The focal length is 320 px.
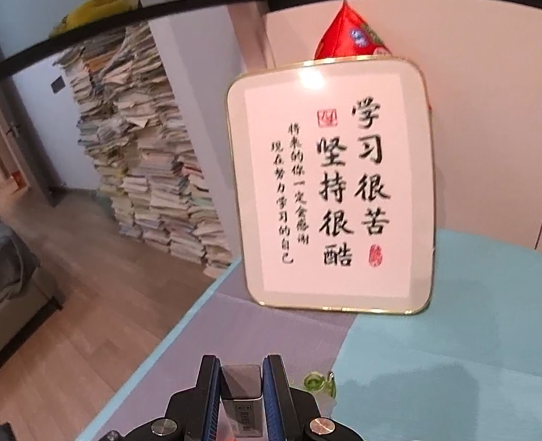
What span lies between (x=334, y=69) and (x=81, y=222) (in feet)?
7.397

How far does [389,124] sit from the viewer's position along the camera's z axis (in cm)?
26.8

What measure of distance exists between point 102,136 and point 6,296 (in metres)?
0.792

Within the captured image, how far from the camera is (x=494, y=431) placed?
0.558ft

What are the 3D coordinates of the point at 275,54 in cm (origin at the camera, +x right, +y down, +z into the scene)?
(1.5, -32.8, 57.7)

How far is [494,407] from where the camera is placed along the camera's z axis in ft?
0.613

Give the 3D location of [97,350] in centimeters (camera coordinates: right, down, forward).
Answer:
(-63.8, 45.8, 99.9)

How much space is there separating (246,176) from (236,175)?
0.011 m

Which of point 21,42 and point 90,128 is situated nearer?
point 21,42

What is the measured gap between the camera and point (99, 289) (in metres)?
1.311

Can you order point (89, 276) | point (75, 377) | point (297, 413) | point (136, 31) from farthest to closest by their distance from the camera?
point (89, 276) > point (75, 377) > point (136, 31) > point (297, 413)

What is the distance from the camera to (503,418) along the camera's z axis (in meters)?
0.175

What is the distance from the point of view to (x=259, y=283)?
0.335 m

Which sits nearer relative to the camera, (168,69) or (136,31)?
(168,69)

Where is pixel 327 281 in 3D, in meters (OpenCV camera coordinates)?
(0.055, 0.058, 0.309)

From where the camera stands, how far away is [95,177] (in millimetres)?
2233

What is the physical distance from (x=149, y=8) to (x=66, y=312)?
4.459 ft

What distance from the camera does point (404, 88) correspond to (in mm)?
258

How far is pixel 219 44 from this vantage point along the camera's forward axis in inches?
21.79

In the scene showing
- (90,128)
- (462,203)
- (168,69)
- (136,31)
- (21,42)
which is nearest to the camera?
(21,42)

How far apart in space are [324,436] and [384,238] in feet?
0.787

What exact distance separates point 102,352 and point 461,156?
121.3cm
